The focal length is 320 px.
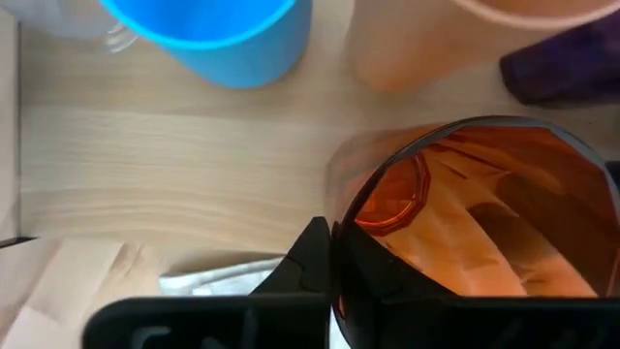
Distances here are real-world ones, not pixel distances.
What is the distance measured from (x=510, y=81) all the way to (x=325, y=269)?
0.621 ft

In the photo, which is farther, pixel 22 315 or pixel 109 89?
pixel 22 315

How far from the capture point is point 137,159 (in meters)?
0.203

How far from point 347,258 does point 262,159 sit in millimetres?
132

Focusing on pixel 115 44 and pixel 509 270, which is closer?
pixel 509 270

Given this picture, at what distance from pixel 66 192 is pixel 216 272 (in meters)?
0.113

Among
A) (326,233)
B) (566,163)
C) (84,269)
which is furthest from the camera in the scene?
(84,269)

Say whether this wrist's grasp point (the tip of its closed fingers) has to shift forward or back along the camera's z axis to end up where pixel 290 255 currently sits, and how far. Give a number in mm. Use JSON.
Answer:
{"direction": "back", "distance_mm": 33}

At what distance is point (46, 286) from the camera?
250 millimetres

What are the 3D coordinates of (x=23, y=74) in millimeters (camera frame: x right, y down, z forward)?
(-181, -65, 199)

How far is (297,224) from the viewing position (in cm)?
20.7

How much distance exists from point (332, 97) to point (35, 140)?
194 mm

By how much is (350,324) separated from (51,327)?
28.8cm

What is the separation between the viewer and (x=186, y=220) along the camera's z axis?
20.6 cm

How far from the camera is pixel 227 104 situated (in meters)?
0.201

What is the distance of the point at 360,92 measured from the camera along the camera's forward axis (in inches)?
7.94

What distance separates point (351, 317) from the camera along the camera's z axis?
0.271 ft

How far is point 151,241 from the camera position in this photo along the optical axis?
20.7cm

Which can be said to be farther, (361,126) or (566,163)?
(361,126)

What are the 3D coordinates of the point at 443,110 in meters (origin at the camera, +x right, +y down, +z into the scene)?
(0.088, -0.043, 0.203)

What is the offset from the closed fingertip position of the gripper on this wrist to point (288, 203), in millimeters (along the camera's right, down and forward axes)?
(-23, -1, 97)

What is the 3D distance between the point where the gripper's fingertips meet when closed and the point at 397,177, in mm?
59

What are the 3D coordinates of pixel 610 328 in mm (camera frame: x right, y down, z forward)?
(34, 17, 35)

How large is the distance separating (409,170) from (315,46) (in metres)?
0.102

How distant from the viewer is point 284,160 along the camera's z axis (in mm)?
204

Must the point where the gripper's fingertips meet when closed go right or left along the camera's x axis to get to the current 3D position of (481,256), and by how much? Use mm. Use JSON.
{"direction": "right", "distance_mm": 63}

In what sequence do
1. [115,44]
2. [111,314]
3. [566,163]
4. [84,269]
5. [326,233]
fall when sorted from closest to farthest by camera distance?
[111,314], [326,233], [566,163], [115,44], [84,269]
